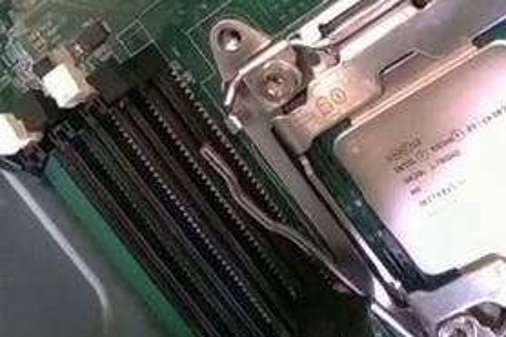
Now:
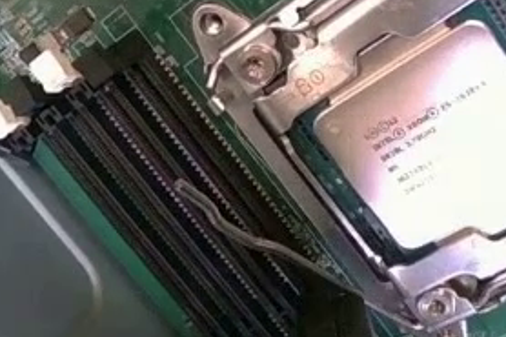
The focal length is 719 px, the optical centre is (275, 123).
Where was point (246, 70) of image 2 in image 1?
[265, 87]
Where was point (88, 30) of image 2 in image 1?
[103, 44]
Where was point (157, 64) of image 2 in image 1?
[173, 80]
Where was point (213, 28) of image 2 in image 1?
[232, 44]
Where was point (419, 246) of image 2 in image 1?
[441, 272]
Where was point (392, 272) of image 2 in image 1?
[412, 298]
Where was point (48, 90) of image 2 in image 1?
[61, 105]
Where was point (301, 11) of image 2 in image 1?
[323, 28]
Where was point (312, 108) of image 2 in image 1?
[332, 128]
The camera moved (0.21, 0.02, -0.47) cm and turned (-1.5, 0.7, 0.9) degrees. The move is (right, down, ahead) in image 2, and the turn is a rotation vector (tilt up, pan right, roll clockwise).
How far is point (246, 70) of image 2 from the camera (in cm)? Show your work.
Match in image 1: (265, 87)
Lens distortion: small
With the camera's turn undone = (265, 87) rotated by (1.5, -0.7, -0.9) degrees = (255, 68)
Parallax in x = 255 − 246 = 9 px, too small to triangulate
Estimated depth ≈ 15.7 cm
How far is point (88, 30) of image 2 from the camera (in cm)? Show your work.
Match in image 1: (103, 44)
Lens distortion: small
With the camera's turn undone = (103, 44) rotated by (1.5, -0.7, -0.9) degrees = (92, 27)
Parallax in x = 92 − 88 = 4 px, too small to triangulate
Estimated depth ≈ 16.9 cm
